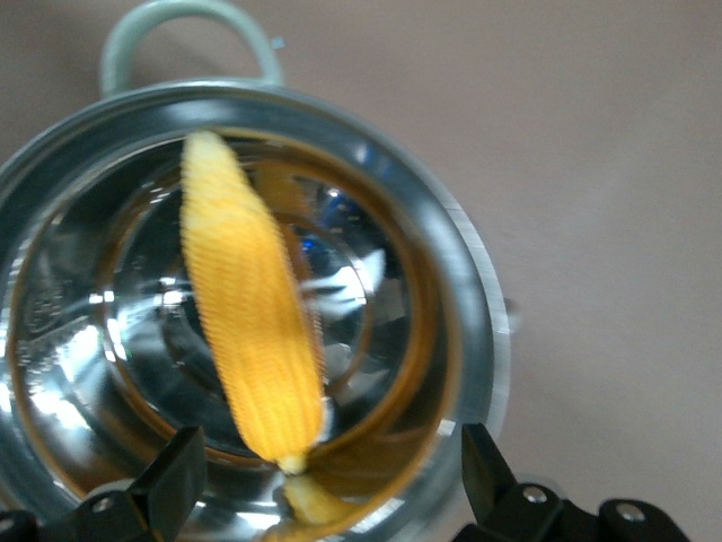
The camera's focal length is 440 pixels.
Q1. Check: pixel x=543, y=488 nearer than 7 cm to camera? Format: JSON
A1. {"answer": false}

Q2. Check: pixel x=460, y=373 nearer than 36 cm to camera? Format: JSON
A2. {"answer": true}

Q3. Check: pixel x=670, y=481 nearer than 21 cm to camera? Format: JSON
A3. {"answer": false}

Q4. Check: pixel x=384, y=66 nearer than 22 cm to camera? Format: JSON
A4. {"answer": false}

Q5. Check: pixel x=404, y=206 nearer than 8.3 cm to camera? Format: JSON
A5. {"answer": false}

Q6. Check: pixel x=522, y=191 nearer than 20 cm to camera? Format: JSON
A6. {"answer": false}

